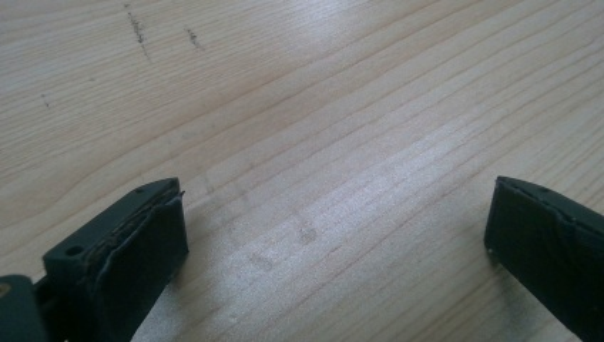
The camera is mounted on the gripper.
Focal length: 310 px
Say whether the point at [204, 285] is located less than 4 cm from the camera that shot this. No
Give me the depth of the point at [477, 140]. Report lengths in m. Looks like 0.114 m.
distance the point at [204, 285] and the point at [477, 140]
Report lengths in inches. Looks like 4.2 in.
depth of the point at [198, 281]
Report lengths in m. The point at [198, 281] sits about 0.093 m away.
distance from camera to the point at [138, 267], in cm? The point at [138, 267] sits about 6.6 cm away.
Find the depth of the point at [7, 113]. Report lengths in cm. Estimated at 12.1 cm.
